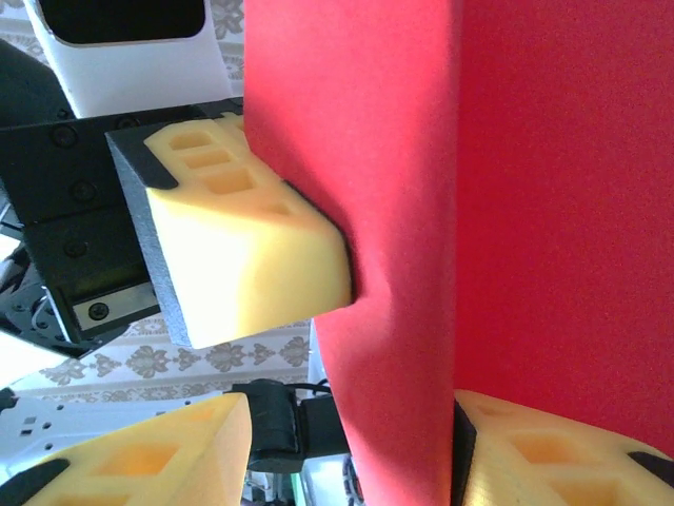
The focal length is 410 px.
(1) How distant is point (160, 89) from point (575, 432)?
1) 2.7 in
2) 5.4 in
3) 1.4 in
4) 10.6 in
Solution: 2) 5.4 in
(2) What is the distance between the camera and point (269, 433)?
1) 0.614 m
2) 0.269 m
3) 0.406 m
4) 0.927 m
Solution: 3) 0.406 m
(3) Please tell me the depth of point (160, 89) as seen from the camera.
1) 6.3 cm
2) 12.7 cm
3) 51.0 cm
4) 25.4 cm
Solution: 2) 12.7 cm
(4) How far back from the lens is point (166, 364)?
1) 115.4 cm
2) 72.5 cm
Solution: 2) 72.5 cm
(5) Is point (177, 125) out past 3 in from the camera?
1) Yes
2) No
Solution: 1) Yes
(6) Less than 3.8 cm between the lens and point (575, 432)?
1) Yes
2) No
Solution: 2) No
